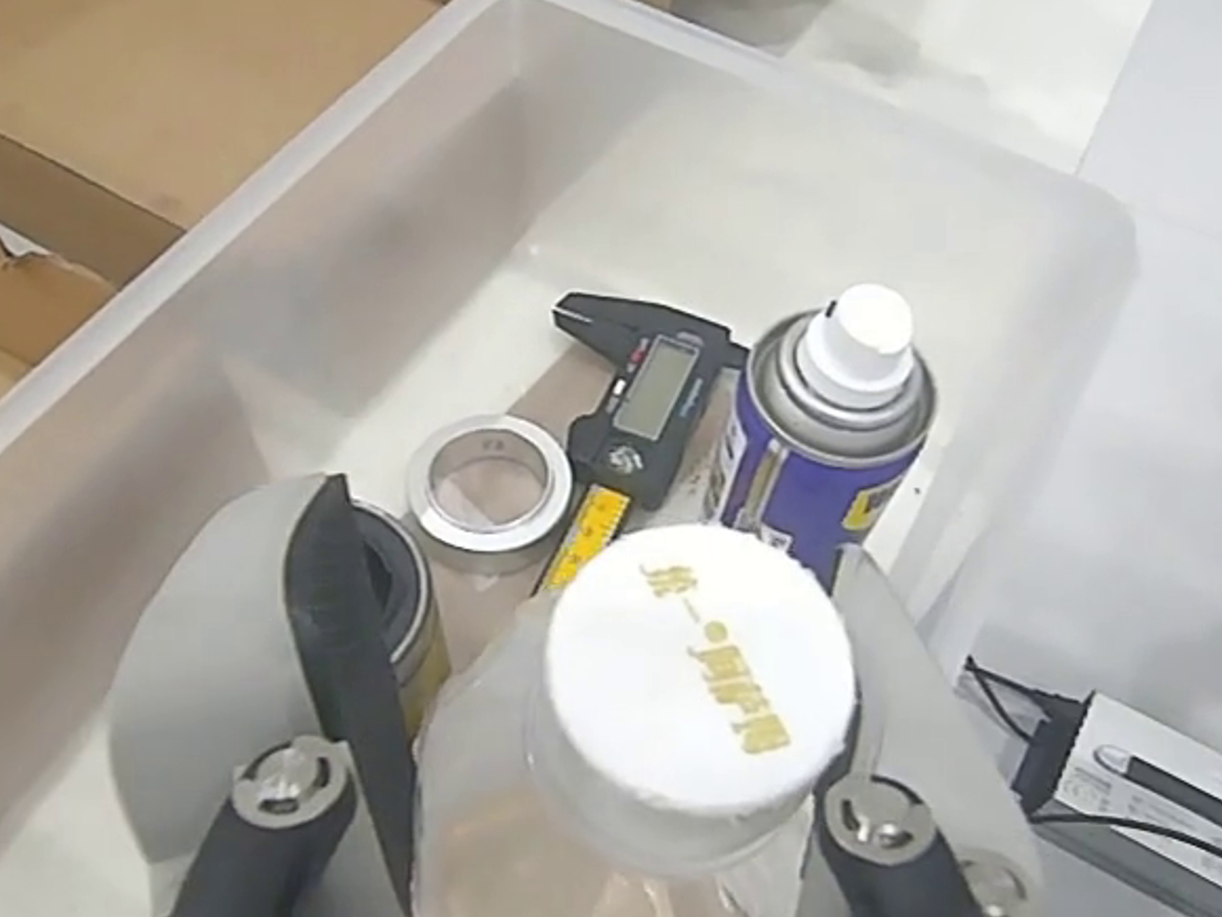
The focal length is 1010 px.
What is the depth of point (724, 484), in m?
0.25
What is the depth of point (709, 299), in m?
0.35
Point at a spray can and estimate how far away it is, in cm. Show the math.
Location: (838, 394)
Opposite edges: (746, 370), (909, 466)
Span in the image = √((909 - 746)² + (466 - 370)²) = 189 px
True span ≈ 4.1 cm
Distance = focal length · true span / span in the image = 1010 · 4.1 / 189 = 21.9 cm
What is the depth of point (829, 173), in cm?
28.7
